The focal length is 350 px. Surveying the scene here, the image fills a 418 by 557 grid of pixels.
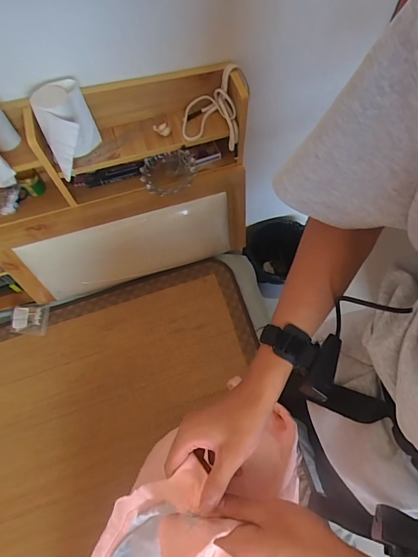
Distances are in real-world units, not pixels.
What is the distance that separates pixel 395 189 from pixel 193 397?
795mm

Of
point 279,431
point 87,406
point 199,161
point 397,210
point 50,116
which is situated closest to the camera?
point 397,210

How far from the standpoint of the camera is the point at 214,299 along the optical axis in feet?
3.410

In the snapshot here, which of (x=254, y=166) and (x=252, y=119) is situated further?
(x=254, y=166)

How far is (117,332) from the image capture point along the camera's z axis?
1.009 meters

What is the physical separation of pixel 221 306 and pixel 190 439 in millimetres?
683

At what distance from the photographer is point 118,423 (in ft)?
3.048

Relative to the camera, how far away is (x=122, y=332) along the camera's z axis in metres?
1.008

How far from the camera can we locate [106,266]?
0.959 meters

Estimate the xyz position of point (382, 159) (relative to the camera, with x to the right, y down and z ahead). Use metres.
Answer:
(0.136, -0.094, 0.275)

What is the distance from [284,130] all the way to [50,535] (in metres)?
1.213

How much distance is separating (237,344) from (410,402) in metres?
0.714

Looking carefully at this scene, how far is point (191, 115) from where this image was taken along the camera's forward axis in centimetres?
77.1

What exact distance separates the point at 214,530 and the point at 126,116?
2.426 feet

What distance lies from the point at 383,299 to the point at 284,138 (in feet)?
2.657

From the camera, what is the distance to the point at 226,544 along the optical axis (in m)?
0.331

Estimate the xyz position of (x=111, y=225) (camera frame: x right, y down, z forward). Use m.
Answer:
(-0.237, -0.131, 0.858)

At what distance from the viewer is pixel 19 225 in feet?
2.595

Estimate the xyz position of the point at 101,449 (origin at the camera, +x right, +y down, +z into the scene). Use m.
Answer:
(-0.277, 0.440, 0.901)

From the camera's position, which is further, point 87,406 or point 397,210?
point 87,406

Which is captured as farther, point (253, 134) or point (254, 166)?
point (254, 166)

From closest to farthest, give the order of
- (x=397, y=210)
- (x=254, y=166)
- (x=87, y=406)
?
(x=397, y=210)
(x=87, y=406)
(x=254, y=166)

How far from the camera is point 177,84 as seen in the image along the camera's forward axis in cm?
72.7
